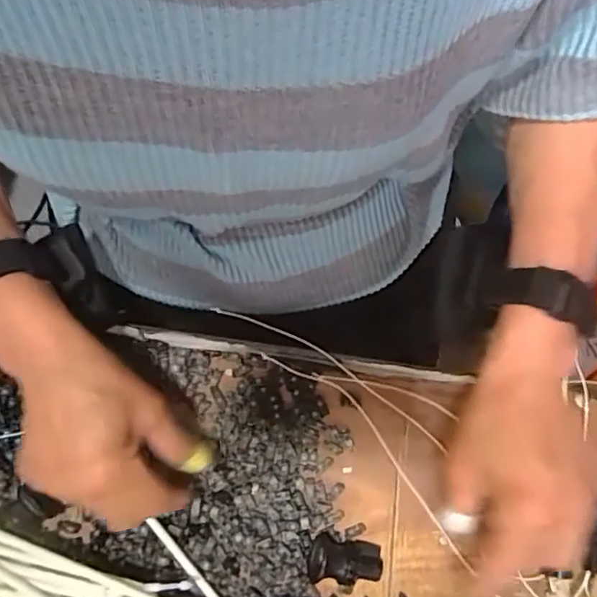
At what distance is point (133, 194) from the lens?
0.292 meters

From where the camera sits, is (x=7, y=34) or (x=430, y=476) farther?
(x=430, y=476)

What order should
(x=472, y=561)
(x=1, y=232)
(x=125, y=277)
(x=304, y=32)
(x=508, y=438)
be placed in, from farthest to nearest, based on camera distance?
(x=125, y=277), (x=472, y=561), (x=1, y=232), (x=508, y=438), (x=304, y=32)

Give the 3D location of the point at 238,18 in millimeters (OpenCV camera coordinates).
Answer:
(-21, -98, 208)

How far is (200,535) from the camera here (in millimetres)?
395

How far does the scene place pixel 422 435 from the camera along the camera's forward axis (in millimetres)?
401

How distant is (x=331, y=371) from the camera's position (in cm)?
41.0

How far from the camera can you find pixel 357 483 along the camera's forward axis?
400mm

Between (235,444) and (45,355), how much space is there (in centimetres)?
14.7

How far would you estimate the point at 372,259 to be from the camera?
431mm

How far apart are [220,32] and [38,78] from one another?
2.94 inches

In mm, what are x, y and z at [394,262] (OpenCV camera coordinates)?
(73, -27, 438)

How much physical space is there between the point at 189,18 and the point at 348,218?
0.708ft

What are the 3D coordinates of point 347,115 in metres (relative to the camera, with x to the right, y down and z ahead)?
(0.021, -0.077, 0.247)

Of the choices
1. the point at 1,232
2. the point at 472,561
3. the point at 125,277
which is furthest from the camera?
the point at 125,277

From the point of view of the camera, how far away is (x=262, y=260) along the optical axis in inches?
15.98

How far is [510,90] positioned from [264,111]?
0.547ft

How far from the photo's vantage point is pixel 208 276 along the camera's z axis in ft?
1.360

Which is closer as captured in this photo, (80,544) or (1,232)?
(1,232)

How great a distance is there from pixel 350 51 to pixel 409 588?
340 millimetres

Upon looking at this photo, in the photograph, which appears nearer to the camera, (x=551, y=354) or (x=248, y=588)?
(x=551, y=354)

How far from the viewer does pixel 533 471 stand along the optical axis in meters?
0.283

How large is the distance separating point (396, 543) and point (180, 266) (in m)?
0.246
